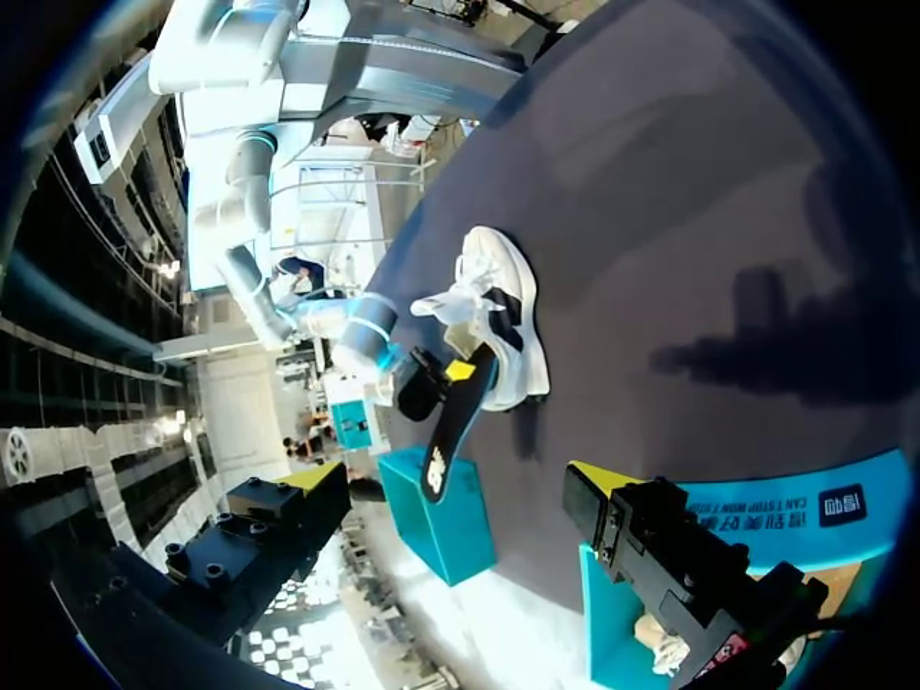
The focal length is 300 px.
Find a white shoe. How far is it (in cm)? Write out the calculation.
Position in the image: (486, 308)
Endpoints: (457, 350), (537, 291)
Span in the image = √((537 − 457)² + (350 − 291)²) = 99 px
Actual span ≈ 14.6 cm
Distance from the camera = focal length × actual span ÷ span in the image = 300 × 14.6 ÷ 99 = 44.2 cm
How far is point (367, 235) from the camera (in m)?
3.037
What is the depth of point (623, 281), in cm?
31.1
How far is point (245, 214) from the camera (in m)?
0.456
